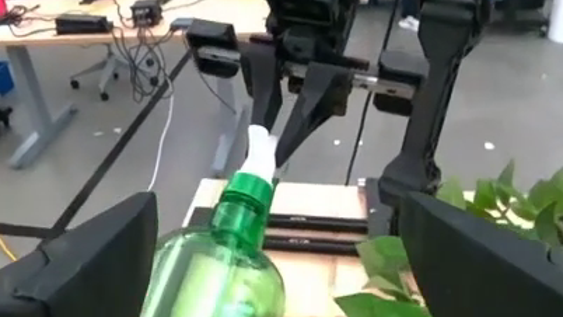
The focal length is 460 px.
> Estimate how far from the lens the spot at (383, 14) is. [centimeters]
The spot at (383, 14) sits about 423.6 cm away.
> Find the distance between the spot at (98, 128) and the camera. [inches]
I'd say 110.7 in.
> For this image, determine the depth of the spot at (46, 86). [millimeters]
Somewhere near 3273 mm.
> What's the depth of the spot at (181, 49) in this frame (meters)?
3.694 m or so.
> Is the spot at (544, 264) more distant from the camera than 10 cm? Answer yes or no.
no
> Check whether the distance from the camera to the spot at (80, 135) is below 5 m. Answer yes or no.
yes
